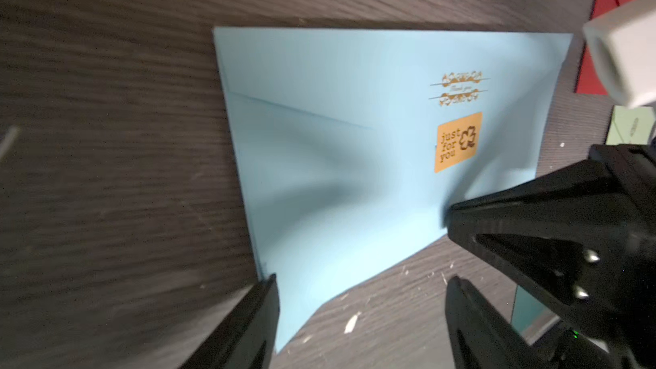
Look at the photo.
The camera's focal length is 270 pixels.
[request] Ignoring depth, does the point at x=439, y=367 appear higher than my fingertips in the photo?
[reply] No.
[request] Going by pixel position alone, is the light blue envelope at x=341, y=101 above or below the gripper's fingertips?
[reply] Above.
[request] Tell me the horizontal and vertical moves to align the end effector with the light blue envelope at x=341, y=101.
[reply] Left by 0.6 cm, up by 5.5 cm.
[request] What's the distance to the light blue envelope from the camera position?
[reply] 10.4 cm.
